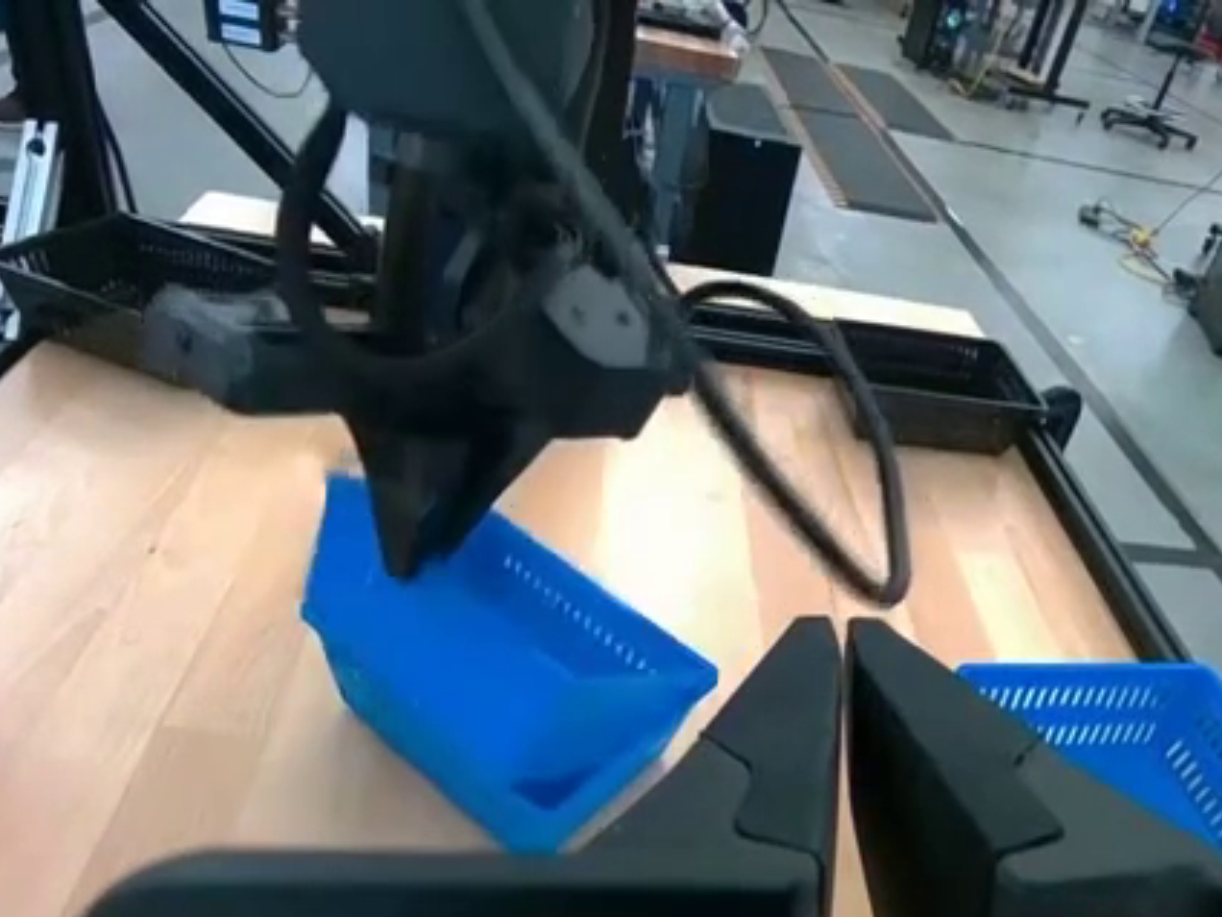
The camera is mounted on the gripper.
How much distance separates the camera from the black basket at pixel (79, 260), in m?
0.637 m.
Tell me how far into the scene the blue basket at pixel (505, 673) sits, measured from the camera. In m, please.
0.346 m.
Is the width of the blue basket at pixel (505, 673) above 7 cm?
Yes.
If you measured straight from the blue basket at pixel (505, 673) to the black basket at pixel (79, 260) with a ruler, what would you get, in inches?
20.7 in.
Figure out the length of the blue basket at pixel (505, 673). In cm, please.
16.1 cm.
